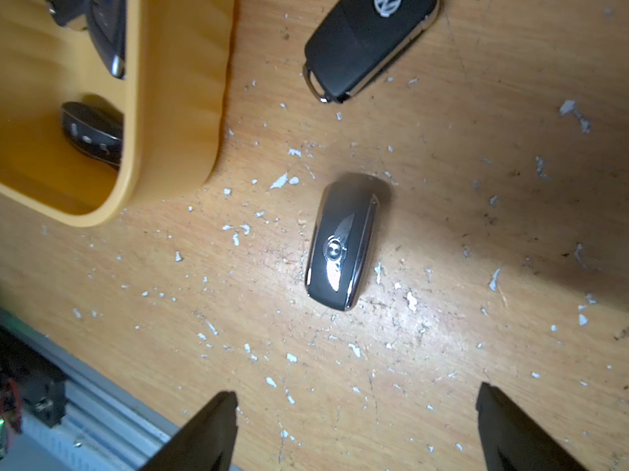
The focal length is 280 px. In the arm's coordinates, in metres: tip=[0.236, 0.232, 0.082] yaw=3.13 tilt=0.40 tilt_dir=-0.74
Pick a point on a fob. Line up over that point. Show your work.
Fob: pixel (94, 133)
Going straight down, the gripper lands at: (392, 308)
Gap right in the picture: about -0.198 m
Gap up in the picture: about 0.097 m
Picture right, in the arm's axes = (cos(yaw), sin(yaw)) = (cos(3.13), sin(3.13)) = (-1.000, 0.012)
Picture up, in the arm's axes = (-sin(yaw), cos(yaw)) = (-0.012, -1.000)
Move = gap right * picture right + gap up * picture up = -0.198 * (-1.000, 0.012) + 0.097 * (-0.012, -1.000) = (0.197, -0.099) m
New position = tip + move = (0.236, 0.232) + (0.197, -0.099) = (0.433, 0.133) m
Distance to move = sqrt(0.197^2 + (-0.099)^2) = 0.220 m
Already lined up (within 0.02 m)? 0.220 >= 0.02, so no
